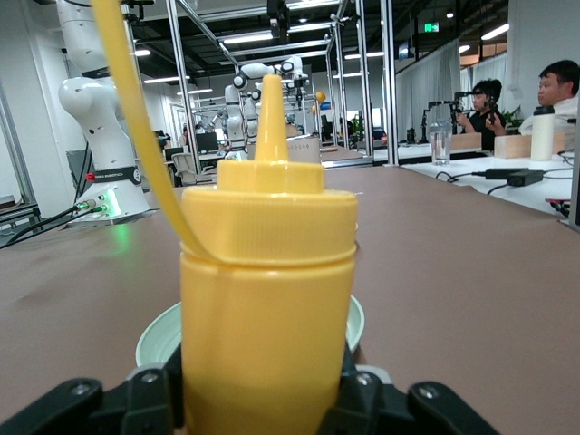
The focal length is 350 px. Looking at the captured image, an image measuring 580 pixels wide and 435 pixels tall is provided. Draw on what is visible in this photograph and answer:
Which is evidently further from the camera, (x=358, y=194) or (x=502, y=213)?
(x=358, y=194)

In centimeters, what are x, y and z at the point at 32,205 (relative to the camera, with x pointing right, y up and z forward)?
(-128.1, 6.8, 171.0)

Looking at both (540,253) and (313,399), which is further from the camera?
(540,253)

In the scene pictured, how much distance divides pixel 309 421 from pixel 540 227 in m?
0.608

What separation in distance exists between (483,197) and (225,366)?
0.859 m

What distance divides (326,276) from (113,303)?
0.444 metres

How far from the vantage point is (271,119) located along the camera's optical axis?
0.333ft

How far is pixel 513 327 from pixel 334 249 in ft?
0.974

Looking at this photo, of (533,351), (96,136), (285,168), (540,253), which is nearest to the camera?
(285,168)

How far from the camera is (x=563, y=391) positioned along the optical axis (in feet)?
0.766

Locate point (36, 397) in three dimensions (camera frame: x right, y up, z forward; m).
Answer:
(-0.210, -0.147, 0.286)

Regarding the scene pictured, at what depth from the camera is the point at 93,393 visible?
10.5 cm

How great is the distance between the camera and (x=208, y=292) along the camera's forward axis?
0.092 meters

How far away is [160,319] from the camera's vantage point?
0.338 meters

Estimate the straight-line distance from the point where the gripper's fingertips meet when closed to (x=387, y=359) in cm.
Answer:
16.1

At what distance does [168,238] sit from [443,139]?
1.338 m

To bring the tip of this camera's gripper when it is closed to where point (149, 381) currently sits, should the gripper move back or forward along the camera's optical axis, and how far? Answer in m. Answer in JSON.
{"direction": "back", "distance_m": 0.052}

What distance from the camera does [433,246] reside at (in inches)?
21.10

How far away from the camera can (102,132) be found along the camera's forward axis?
976 mm

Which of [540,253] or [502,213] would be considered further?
[502,213]

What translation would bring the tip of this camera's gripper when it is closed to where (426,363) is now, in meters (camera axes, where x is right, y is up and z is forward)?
(0.117, -0.055, 0.111)

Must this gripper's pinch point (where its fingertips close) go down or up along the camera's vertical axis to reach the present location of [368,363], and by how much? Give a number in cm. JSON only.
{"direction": "down", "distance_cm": 5.8}

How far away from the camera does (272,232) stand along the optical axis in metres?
0.087

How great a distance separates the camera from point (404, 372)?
0.877ft

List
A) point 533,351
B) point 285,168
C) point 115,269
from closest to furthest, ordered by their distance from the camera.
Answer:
point 285,168 → point 533,351 → point 115,269

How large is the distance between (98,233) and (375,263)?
2.396ft

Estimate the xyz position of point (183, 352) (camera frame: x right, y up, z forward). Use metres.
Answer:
(-0.034, -0.042, 0.109)
